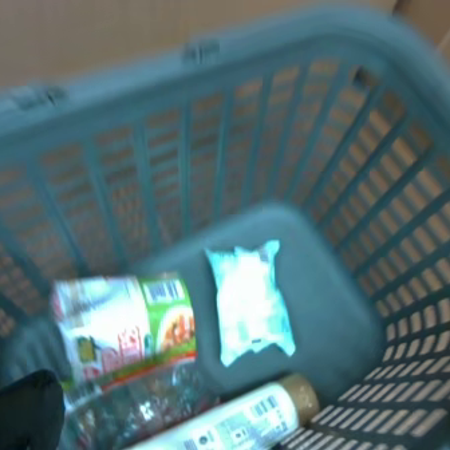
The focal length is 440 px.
[request] With sorted(objs, key=lambda o: -o.x), would the basket at x=297, y=133 appear after or before a detection at the image's centre column?
[reply] before
[request] Is the right half of the image free of the part of the basket at x=297, y=133?
[reply] no
